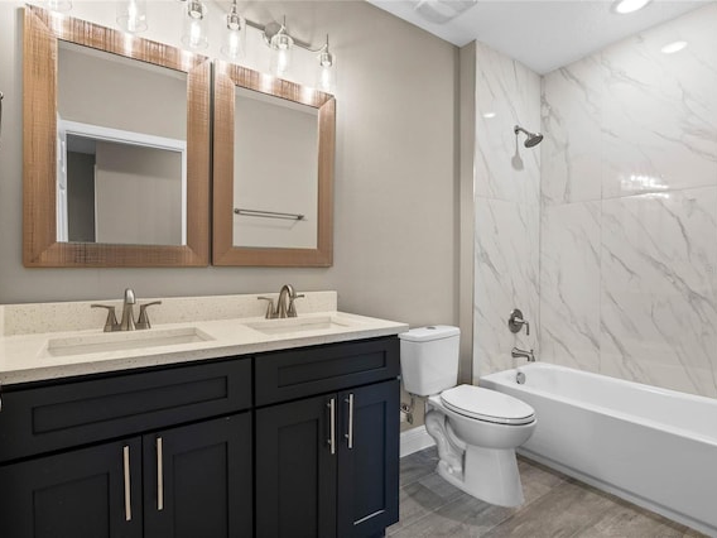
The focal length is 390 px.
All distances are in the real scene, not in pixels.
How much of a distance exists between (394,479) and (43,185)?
5.79 feet

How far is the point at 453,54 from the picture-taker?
2745 mm

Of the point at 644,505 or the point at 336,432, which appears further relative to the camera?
the point at 644,505

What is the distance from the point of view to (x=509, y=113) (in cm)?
290

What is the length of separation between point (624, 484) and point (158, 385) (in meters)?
2.21

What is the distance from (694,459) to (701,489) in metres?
0.12

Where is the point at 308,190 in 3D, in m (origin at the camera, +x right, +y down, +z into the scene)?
(-0.26, -0.41, 2.07)

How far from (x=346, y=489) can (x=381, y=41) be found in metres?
2.36

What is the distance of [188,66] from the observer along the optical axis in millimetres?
1678

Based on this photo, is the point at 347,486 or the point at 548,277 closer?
the point at 347,486

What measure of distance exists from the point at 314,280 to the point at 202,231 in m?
0.63

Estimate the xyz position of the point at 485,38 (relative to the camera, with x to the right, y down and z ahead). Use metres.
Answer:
(0.85, -1.54, 2.67)

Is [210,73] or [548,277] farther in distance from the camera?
[548,277]

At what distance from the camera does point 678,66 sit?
246cm

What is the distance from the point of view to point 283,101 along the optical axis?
1.98m

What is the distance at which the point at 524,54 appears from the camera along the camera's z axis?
9.42 feet

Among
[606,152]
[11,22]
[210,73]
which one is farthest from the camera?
[606,152]

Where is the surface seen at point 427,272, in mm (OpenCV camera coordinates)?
(446, 21, 2587)

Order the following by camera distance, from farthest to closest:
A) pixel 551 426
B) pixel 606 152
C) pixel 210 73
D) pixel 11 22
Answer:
pixel 606 152 > pixel 551 426 > pixel 210 73 > pixel 11 22

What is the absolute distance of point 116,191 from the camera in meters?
1.55

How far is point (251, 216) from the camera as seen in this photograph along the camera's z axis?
6.18ft

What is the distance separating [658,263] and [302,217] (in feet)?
7.35

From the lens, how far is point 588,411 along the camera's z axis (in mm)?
2119
